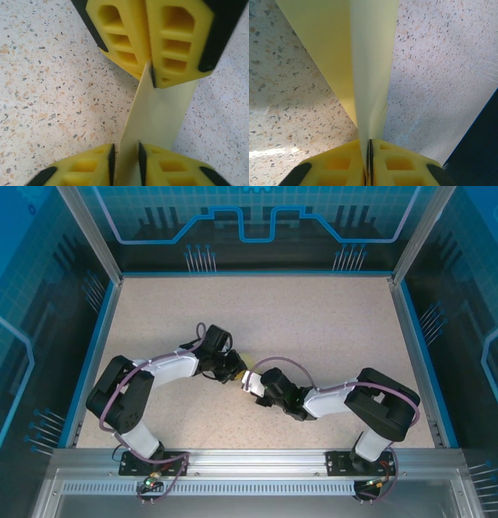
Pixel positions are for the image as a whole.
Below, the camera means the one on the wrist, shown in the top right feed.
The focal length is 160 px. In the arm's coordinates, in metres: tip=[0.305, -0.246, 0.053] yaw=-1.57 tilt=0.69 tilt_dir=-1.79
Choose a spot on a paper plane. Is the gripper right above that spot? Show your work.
Paper plane: at (370, 51)
Where the gripper would land: (333, 107)
Error right in the picture ≈ 0.029 m
Error up in the picture ≈ 0.040 m
Picture right, in the arm's axes = (cos(yaw), sin(yaw)) = (cos(-1.57), sin(-1.57)) = (0.001, -1.000)
Picture up, in the arm's axes = (-sin(yaw), cos(yaw)) = (1.000, 0.001)
Move = error right · picture right + error up · picture up = 0.029 · (0.001, -1.000) + 0.040 · (1.000, 0.001) = (0.040, -0.029) m
Target = tip + move = (0.305, -0.246) + (0.040, -0.029) = (0.345, -0.275) m
Distance to move = √(0.040² + (-0.029)²) = 0.049 m
Lined up (within 0.02 m)? 0.049 ≥ 0.02, so no
